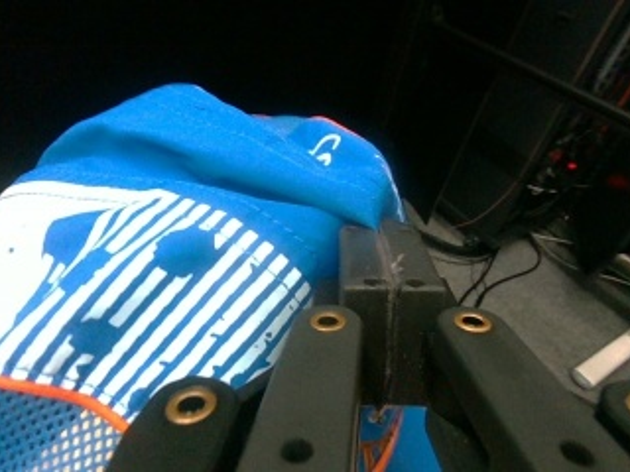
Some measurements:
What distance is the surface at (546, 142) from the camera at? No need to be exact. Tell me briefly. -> Roughly 1.3 m from the viewpoint.
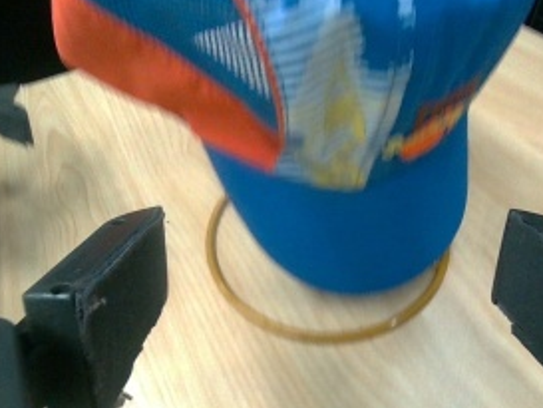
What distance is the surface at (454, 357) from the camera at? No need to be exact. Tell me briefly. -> Roughly 0.2 m from the viewpoint.
